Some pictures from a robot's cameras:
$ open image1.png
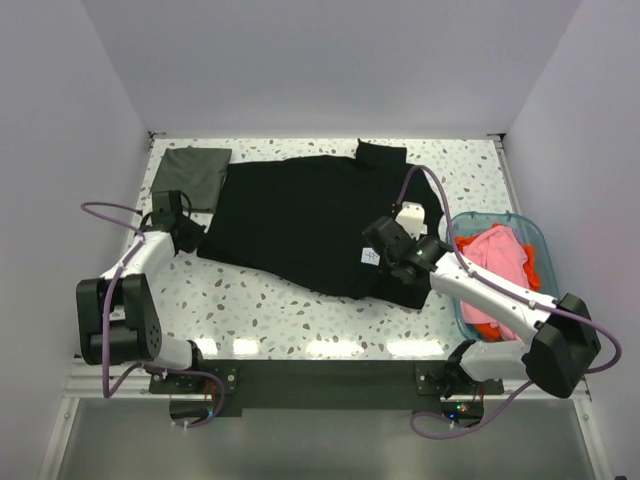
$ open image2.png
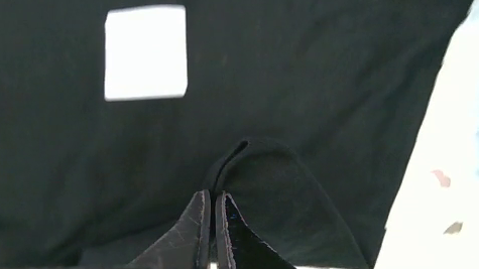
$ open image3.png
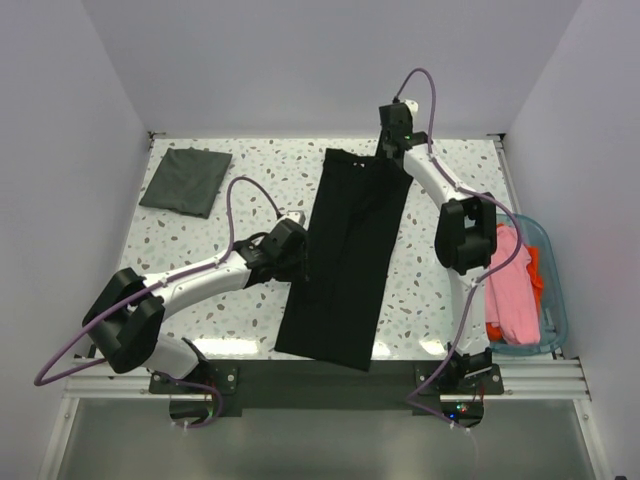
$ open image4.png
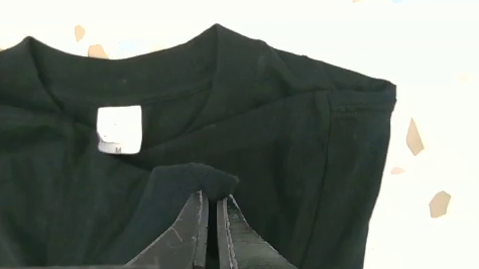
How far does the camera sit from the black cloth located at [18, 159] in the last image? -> Looks like 24.8 centimeters.
